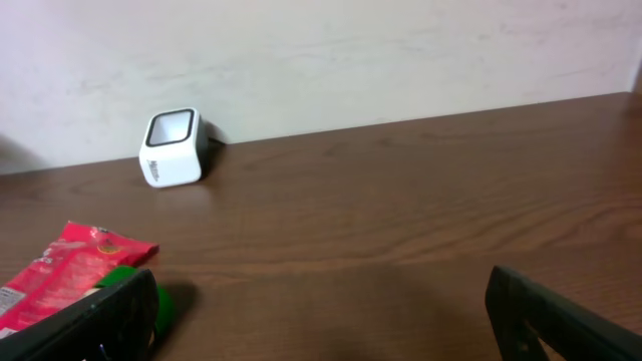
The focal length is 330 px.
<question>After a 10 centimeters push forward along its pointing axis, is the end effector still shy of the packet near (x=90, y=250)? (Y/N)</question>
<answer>Y</answer>
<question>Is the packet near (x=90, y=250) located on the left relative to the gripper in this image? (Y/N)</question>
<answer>Y</answer>
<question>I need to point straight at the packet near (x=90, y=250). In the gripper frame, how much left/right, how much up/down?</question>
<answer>left 24.0 centimeters, down 13.7 centimeters</answer>
